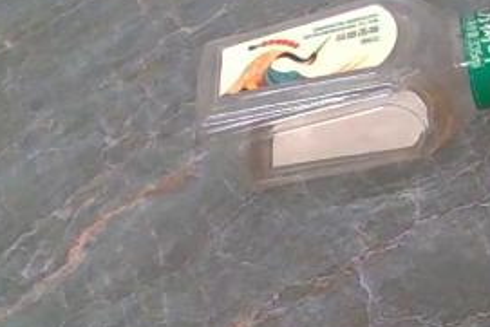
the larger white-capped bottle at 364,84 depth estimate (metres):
0.28
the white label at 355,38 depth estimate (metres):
0.28
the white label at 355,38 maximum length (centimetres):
8
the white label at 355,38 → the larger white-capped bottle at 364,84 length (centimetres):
2
